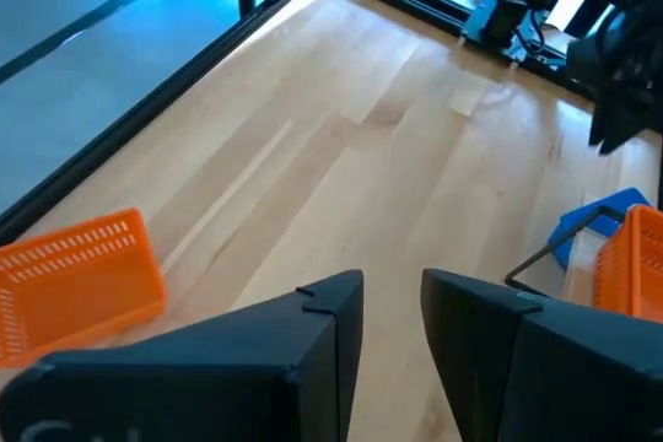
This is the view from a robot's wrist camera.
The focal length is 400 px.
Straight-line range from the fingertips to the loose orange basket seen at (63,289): 42.6 cm.
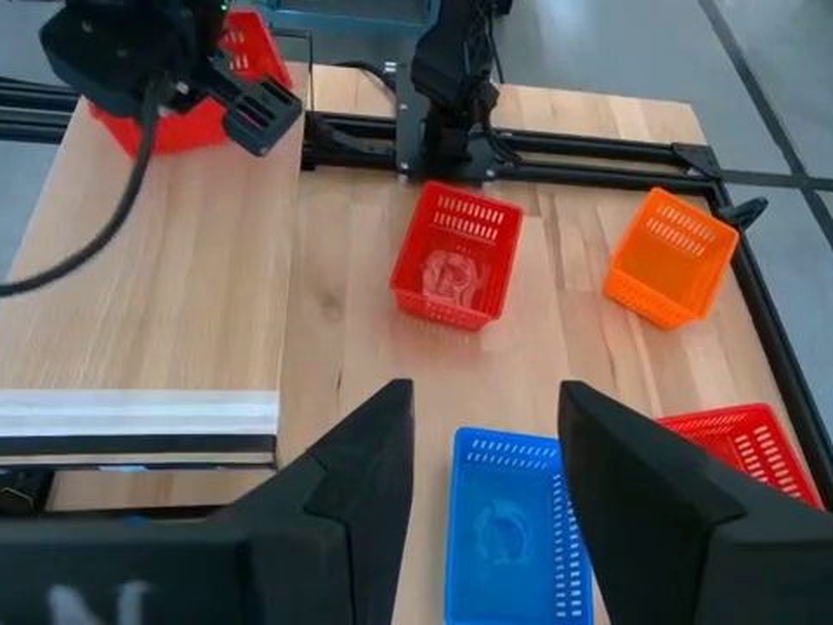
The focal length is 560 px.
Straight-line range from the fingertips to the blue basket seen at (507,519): 43.5 cm.
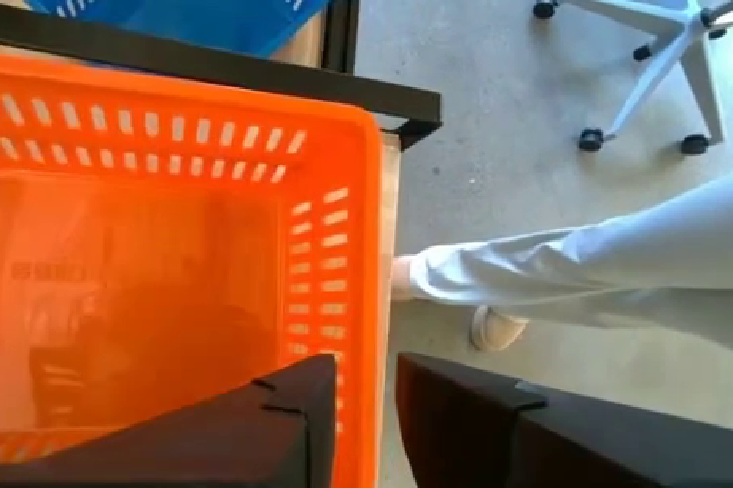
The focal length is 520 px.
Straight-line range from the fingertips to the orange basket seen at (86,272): 12.3 cm.
